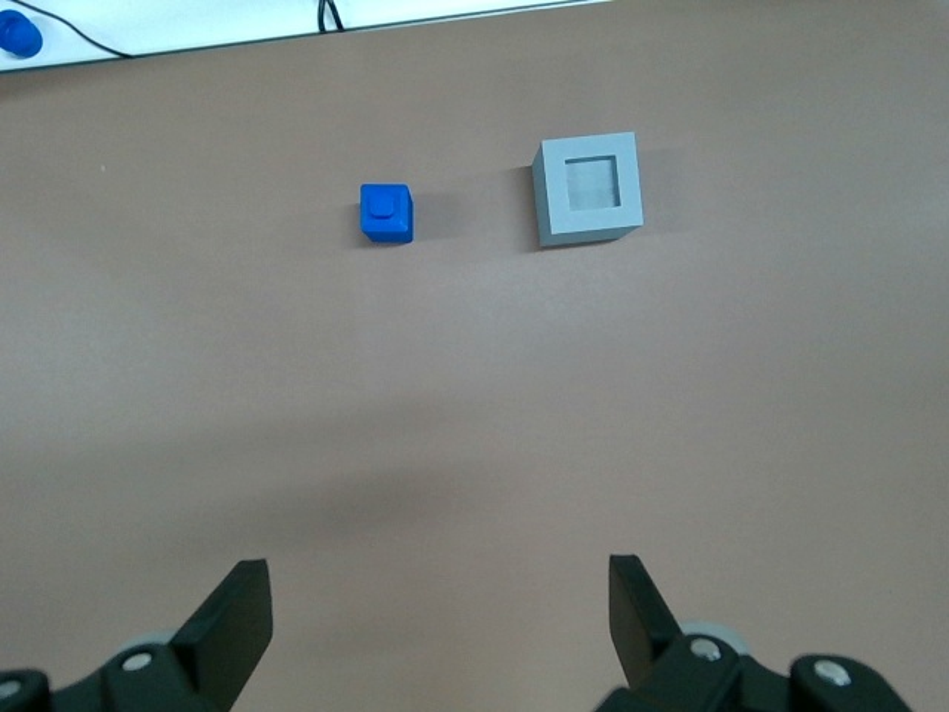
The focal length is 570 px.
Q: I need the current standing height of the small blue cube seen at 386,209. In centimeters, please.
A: 6.6 centimetres
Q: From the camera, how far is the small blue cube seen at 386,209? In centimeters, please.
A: 54.8 centimetres
